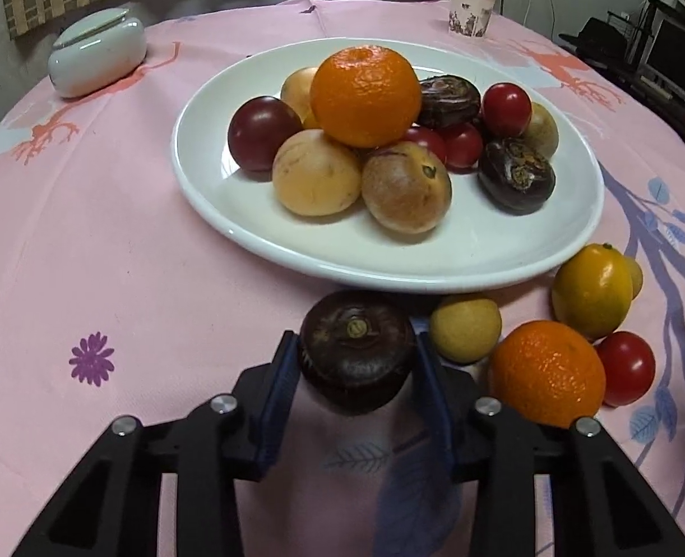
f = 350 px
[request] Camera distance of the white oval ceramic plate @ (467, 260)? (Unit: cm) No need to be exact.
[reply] 15
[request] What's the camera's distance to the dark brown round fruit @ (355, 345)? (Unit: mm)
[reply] 110
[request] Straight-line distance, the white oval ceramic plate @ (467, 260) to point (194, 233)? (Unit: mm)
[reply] 131
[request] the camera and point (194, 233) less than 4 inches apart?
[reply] Nope
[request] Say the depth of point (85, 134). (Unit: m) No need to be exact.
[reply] 0.22
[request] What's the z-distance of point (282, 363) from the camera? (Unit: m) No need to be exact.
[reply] 0.10
